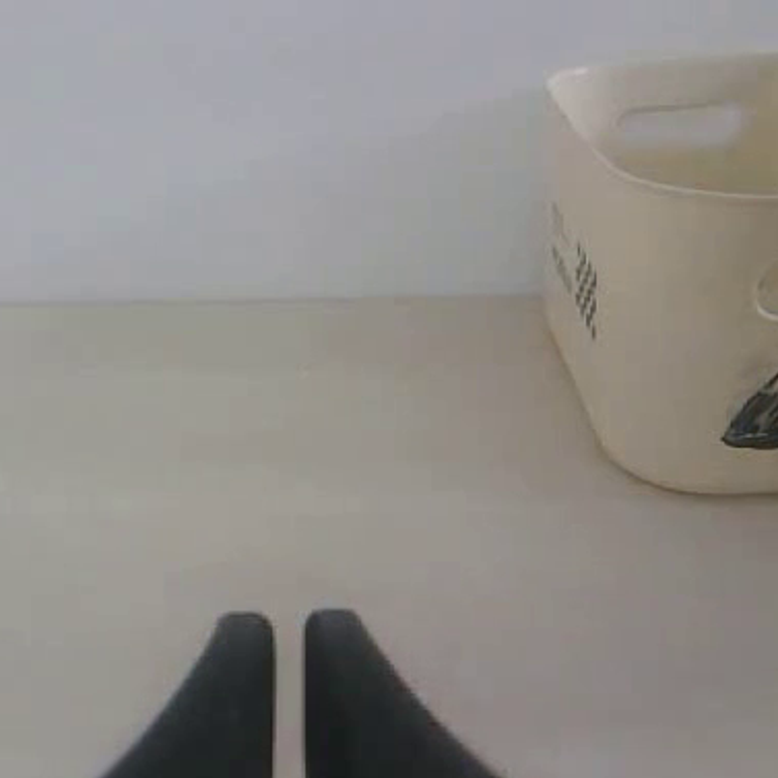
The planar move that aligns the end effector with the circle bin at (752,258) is 169 mm right and 5 mm up.
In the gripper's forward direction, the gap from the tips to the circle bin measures 278 mm.
